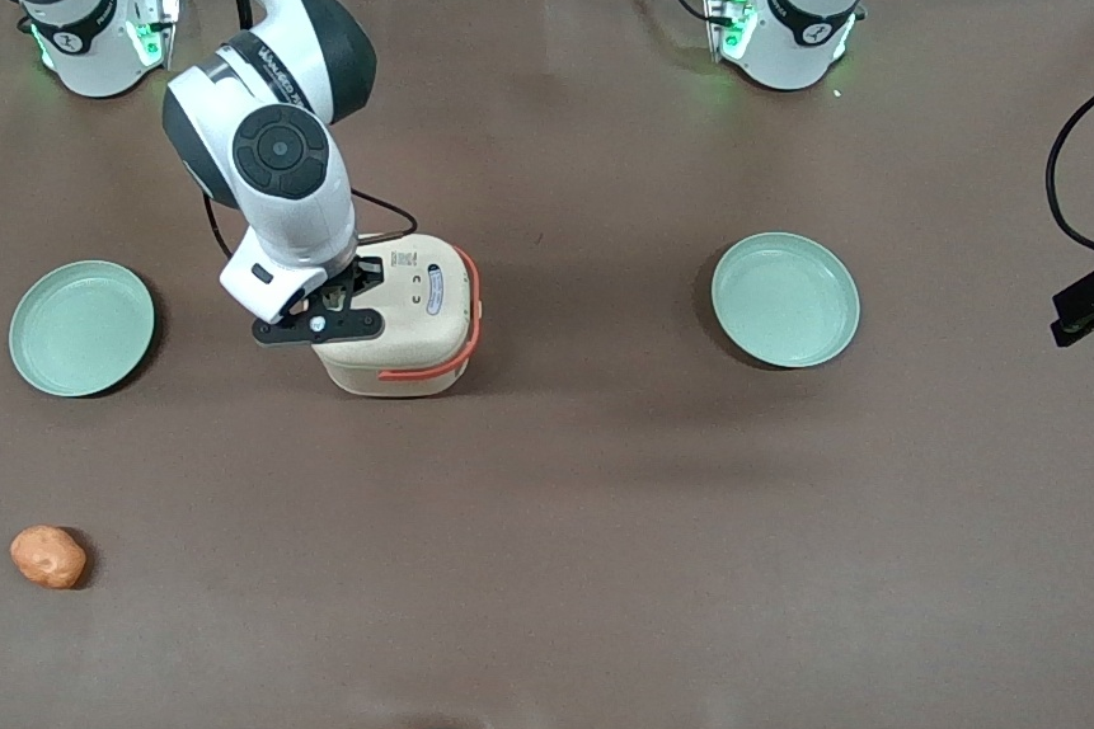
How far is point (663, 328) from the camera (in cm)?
114.6
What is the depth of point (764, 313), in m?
1.14
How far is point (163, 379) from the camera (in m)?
1.14
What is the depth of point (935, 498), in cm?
105.7
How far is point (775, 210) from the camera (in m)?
1.21
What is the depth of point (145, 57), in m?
1.28
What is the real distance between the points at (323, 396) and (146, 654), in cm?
38.0
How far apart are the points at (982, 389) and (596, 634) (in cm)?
61.0
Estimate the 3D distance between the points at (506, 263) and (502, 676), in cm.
54.3
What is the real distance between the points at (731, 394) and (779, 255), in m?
0.22
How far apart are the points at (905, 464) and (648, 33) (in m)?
0.74
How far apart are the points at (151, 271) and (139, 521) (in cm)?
35.4
